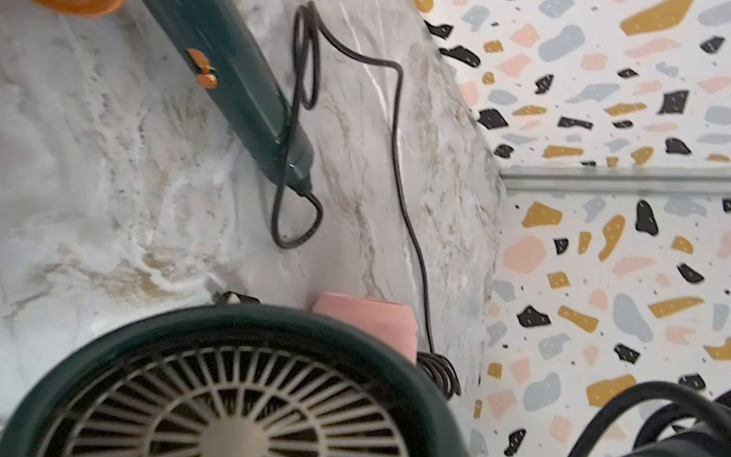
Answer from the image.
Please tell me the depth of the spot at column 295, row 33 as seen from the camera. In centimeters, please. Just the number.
33.5
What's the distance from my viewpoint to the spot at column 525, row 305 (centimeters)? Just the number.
88.8
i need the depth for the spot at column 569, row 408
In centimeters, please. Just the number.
83.5
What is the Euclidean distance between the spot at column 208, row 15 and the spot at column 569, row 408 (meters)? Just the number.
0.773
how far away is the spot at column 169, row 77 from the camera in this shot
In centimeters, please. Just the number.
24.6
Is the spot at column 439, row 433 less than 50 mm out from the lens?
Nope.
